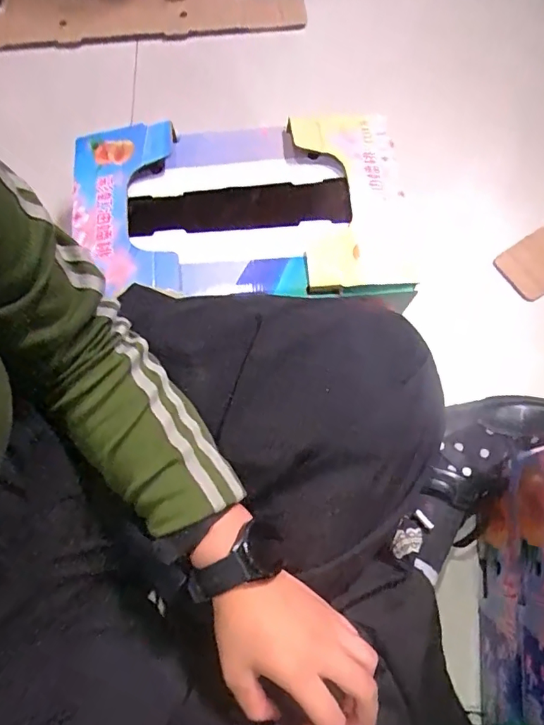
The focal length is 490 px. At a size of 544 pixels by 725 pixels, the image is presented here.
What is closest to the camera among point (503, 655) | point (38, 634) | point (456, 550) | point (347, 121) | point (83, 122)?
point (38, 634)

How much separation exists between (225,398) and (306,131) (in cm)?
38.9

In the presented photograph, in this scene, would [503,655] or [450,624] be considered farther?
[450,624]

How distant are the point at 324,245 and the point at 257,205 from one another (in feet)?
0.335

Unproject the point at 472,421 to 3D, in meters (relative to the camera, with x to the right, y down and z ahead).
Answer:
(0.215, 0.063, 0.530)

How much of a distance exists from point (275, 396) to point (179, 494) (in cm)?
11.9

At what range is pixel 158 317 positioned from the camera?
475 mm

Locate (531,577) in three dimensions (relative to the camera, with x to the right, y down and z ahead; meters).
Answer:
(0.228, 0.189, 0.433)

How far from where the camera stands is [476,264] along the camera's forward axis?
2.348 ft

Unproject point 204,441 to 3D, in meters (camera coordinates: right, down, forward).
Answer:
(-0.055, 0.065, 0.403)

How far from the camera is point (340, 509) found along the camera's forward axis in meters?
0.429

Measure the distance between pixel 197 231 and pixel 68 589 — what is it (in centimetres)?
39.6

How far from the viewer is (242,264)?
0.580 m

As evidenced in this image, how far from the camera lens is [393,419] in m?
0.435

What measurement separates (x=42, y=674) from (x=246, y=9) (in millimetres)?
945

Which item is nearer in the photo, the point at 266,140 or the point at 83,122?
the point at 266,140

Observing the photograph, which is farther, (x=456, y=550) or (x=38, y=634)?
(x=456, y=550)

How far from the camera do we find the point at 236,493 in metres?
0.389

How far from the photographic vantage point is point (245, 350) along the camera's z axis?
17.64 inches

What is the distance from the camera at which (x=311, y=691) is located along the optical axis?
1.165ft

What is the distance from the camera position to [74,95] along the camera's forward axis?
0.796 m

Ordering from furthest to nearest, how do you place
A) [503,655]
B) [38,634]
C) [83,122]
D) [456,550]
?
[83,122], [456,550], [503,655], [38,634]

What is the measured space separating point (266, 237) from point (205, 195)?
0.309 ft
